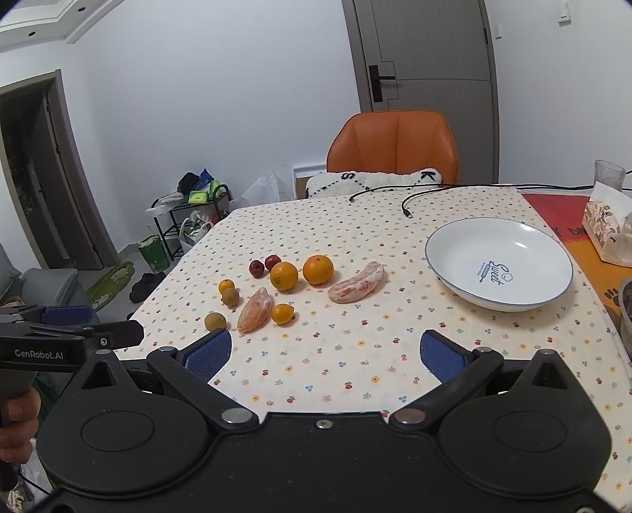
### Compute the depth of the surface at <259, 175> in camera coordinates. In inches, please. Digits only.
76.8

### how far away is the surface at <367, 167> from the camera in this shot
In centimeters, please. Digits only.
102.9

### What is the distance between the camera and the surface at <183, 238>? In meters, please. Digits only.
1.847

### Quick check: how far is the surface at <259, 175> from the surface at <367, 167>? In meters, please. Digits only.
1.134

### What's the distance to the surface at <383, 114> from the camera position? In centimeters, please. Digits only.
98.2

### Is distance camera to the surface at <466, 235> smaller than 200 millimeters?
Nope

